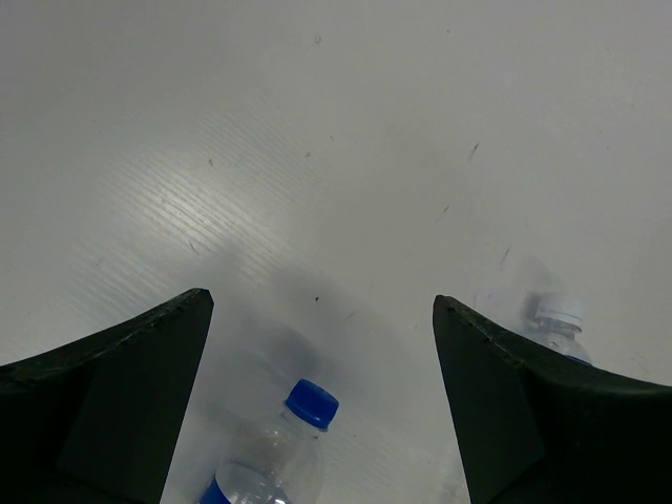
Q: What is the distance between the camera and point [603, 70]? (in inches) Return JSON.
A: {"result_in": 13.8}
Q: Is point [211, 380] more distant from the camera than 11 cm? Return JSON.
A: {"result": true}
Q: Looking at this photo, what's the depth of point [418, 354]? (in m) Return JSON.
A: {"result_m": 0.302}
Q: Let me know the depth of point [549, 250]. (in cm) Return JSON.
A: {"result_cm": 33.4}
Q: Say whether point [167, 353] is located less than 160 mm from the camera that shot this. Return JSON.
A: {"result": true}
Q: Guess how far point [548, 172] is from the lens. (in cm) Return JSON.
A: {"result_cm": 33.4}
